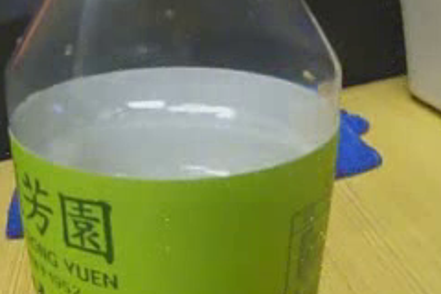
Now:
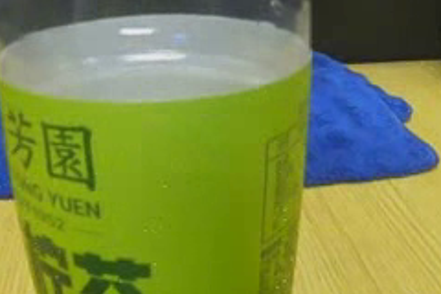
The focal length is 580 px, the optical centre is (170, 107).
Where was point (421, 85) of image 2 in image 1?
[380, 101]
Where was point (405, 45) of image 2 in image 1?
[365, 71]
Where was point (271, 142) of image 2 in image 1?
moved
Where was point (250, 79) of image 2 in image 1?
moved
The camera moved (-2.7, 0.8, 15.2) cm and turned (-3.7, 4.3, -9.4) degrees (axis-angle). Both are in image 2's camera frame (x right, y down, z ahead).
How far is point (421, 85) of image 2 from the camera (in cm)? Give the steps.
Same point in image 1: (380, 101)
Lens distortion: too large to triangulate
Depth ~ 44.6 cm
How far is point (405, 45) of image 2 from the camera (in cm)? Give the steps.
Same point in image 1: (365, 71)
Lens distortion: too large to triangulate
Depth ~ 49.5 cm
